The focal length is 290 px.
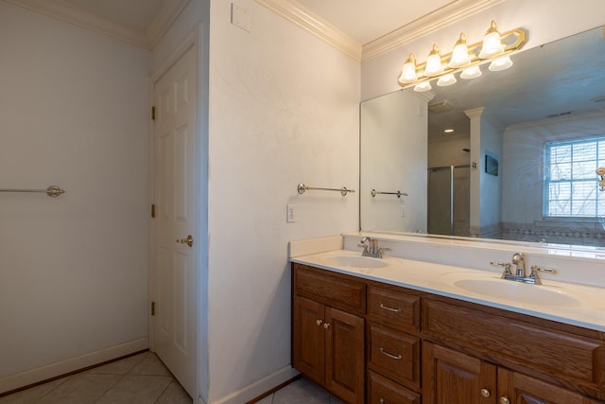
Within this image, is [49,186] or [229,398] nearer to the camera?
[229,398]

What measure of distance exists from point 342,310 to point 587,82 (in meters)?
1.64

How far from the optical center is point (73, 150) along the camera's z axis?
192cm

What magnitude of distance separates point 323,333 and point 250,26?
1.75 meters

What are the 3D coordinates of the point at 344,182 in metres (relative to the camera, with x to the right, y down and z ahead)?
(0.32, -0.15, 2.18)

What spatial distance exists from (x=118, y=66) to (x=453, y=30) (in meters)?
2.28

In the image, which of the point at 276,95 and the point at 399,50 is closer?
the point at 276,95

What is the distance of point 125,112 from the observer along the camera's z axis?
83.7 inches

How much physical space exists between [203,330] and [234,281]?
0.28 metres

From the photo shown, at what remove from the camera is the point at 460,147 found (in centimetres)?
183

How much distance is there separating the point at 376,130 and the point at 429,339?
1560mm

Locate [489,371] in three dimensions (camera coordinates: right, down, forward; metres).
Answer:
(0.66, 0.60, 1.03)

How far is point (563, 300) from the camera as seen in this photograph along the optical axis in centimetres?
114

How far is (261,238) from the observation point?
1682 millimetres

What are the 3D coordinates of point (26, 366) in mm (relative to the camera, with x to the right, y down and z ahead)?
(-1660, 991, 1752)

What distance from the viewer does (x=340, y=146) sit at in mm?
2156

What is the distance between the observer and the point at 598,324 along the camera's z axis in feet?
2.78

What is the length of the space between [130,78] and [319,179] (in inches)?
62.5

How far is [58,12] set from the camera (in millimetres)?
1837

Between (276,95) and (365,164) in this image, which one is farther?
(365,164)

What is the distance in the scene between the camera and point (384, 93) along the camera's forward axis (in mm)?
2176
